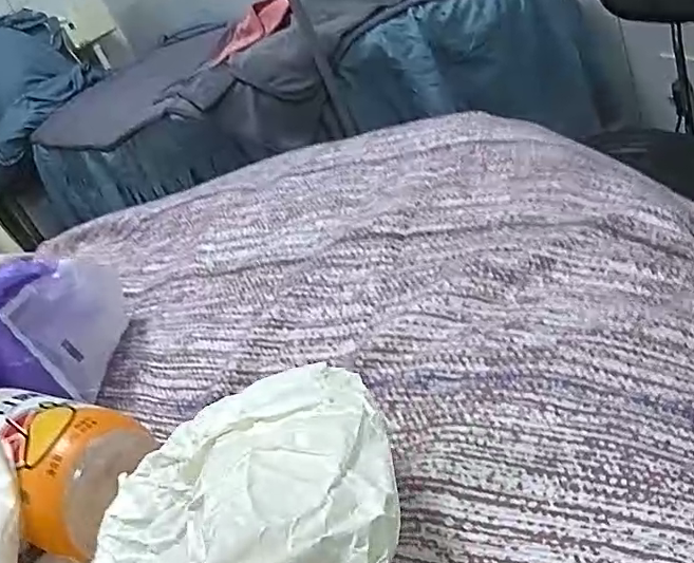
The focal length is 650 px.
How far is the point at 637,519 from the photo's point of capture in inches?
5.62

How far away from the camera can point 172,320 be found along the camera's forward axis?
32.1cm

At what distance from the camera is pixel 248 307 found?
29.9cm

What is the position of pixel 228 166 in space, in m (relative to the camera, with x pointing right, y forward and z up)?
(-0.164, 0.909, 0.168)

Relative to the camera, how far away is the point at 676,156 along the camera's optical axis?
774 millimetres

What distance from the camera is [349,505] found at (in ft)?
0.398

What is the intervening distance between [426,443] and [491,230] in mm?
102

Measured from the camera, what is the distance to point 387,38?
30.81 inches

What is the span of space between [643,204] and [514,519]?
15.7 cm

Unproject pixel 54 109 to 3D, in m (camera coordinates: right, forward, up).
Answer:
(-0.982, 2.050, 0.642)

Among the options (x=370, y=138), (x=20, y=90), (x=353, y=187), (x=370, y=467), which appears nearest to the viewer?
(x=370, y=467)

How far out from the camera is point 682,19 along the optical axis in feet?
2.544

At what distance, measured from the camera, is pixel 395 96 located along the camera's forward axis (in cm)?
80.2

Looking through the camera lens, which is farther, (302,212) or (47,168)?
(47,168)

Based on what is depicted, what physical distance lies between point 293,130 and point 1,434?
2.106ft

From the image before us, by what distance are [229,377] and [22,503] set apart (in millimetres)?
99

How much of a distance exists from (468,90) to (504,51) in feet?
0.321

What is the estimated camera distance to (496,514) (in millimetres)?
158

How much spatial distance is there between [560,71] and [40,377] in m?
0.898

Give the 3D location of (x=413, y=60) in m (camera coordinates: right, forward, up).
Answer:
(0.085, 0.794, 0.284)

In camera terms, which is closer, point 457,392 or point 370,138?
point 457,392

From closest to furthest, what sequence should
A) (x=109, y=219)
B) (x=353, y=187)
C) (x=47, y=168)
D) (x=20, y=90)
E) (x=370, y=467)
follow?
(x=370, y=467) → (x=353, y=187) → (x=109, y=219) → (x=47, y=168) → (x=20, y=90)
